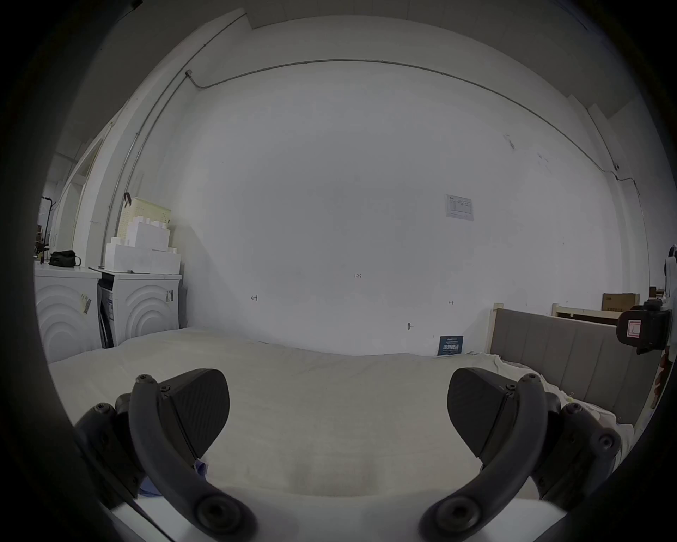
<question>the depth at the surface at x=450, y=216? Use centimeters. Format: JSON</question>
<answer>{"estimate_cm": 114.5}</answer>
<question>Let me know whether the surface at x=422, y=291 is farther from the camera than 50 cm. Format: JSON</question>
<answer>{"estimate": true}</answer>
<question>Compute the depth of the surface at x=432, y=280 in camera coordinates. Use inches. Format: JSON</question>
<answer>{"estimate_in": 44.7}</answer>
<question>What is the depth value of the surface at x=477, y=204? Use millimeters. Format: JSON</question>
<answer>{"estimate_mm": 1132}</answer>
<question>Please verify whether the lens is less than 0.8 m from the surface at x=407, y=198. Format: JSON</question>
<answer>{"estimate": false}</answer>
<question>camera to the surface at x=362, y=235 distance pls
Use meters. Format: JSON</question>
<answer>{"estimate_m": 1.179}</answer>
